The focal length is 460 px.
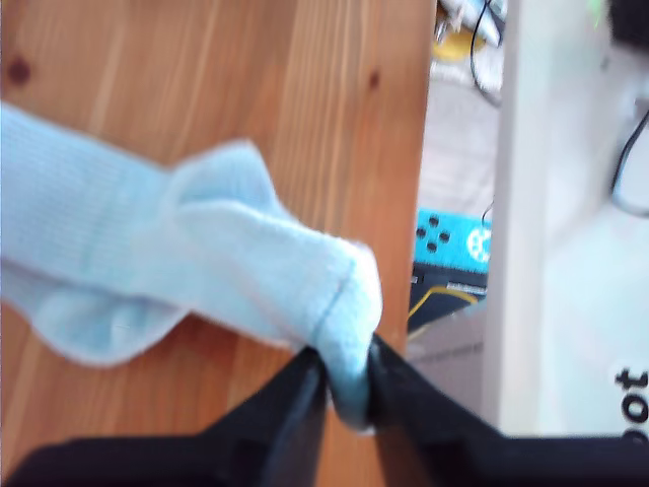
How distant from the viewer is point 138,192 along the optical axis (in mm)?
220

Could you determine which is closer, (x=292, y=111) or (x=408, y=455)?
(x=408, y=455)

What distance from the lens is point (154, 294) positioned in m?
0.20

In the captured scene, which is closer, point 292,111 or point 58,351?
point 58,351

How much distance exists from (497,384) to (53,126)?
258 mm

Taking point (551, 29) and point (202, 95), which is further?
point (551, 29)

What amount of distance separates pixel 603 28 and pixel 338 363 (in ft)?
1.00

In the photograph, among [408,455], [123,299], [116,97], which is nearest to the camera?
[408,455]

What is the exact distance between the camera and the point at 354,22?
277 millimetres

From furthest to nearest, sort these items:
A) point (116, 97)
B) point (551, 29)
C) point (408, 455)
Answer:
point (551, 29) → point (116, 97) → point (408, 455)

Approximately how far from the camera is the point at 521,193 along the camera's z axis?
262 millimetres

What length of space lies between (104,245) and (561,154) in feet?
0.82

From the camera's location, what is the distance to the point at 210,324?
224 mm

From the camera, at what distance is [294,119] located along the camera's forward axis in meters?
0.26

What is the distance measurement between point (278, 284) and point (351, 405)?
4.2cm

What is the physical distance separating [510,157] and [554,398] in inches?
5.31

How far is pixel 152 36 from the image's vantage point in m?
0.25

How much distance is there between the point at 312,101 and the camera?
26.0 cm

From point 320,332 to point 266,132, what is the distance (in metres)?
0.16

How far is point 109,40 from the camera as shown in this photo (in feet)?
0.81

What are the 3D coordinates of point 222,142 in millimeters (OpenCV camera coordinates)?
(-58, -57, 245)

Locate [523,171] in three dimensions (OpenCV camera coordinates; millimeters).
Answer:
(111, -44, 265)

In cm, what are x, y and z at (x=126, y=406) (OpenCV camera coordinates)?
(-9.3, 7.1, 20.9)
